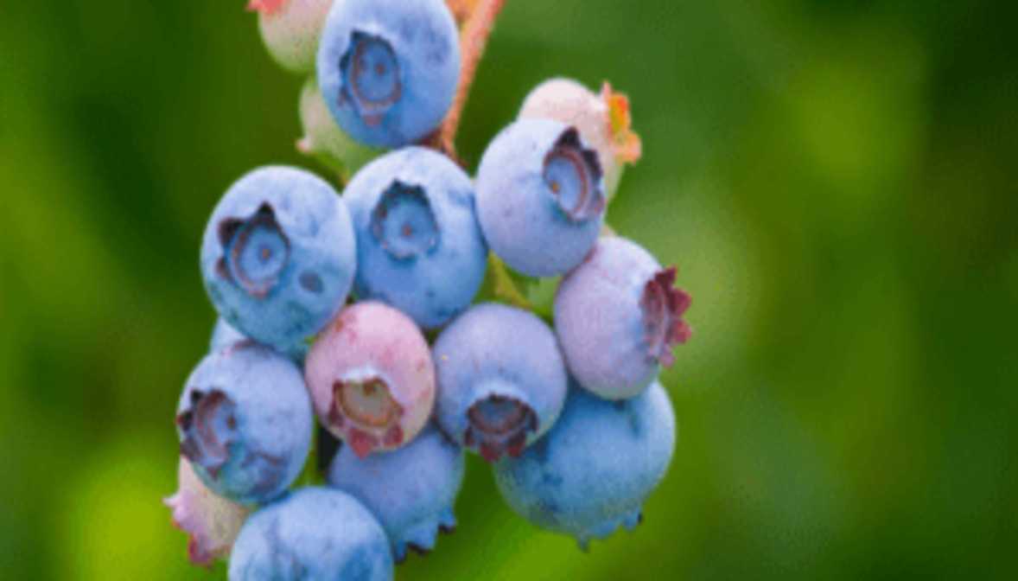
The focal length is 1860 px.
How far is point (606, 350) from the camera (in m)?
0.157
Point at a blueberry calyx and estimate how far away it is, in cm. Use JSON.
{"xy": [664, 316], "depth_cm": 15.8}
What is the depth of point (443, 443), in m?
0.161
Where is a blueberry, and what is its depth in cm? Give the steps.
Pixel: (279, 255)
Opposite edges: (273, 345), (285, 167)
Apparent span = √((285 − 273)² + (345 − 167)²) = 178 px
Physical span ≈ 1.4 cm
Distance from the camera = focal length × physical span / apparent span = 1860 × 1.4 / 178 = 14.6 cm
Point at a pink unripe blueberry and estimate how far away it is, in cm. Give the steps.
Pixel: (620, 318)
Opposite edges: (612, 398), (624, 239)
Apparent span = √((624 − 612)² + (398 − 239)²) = 159 px
Physical span ≈ 1.4 cm
Distance from the camera = focal length × physical span / apparent span = 1860 × 1.4 / 159 = 16.4 cm
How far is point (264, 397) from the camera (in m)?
0.152
